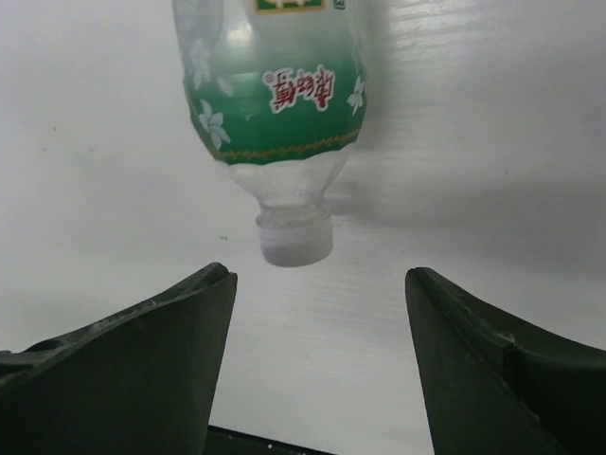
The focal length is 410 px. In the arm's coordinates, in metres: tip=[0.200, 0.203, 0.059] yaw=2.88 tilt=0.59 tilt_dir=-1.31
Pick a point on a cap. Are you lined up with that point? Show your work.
Cap: at (299, 245)
Going straight down, the gripper lands at: (355, 225)
Gap right in the picture ≈ -0.006 m
Gap up in the picture ≈ 0.012 m, after correcting for the viewing angle (in raw pixels, the point is below the landing spot)
Picture right, in the arm's axes = (cos(yaw), sin(yaw)) = (cos(2.88), sin(2.88)) = (-0.966, 0.259)
Picture up, in the arm's axes = (-sin(yaw), cos(yaw)) = (-0.259, -0.966)
Move = gap right × picture right + gap up × picture up = -0.006 × (-0.966, 0.259) + 0.012 × (-0.259, -0.966) = (0.003, -0.013) m
Target = tip + move = (0.200, 0.203) + (0.003, -0.013) = (0.203, 0.190) m
Length of the move = √(0.003² + (-0.013)²) = 0.013 m
Lined up (within 0.02 m)? 0.013 < 0.02, so yes
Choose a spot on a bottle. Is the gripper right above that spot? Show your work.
Bottle: at (271, 51)
Going straight down, the gripper lands at: (355, 225)
Gap right in the picture ≈ -0.012 m
Gap up in the picture ≈ 0.075 m
Picture right, in the arm's axes = (cos(yaw), sin(yaw)) = (cos(2.88), sin(2.88)) = (-0.966, 0.259)
Picture up, in the arm's axes = (-sin(yaw), cos(yaw)) = (-0.259, -0.966)
Move = gap right × picture right + gap up × picture up = -0.012 × (-0.966, 0.259) + 0.075 × (-0.259, -0.966) = (-0.008, -0.076) m
Target = tip + move = (0.200, 0.203) + (-0.008, -0.076) = (0.192, 0.127) m
Length of the move = √((-0.008)² + (-0.076)²) = 0.076 m
Lined up (within 0.02 m)? 0.076 ≥ 0.02, so no
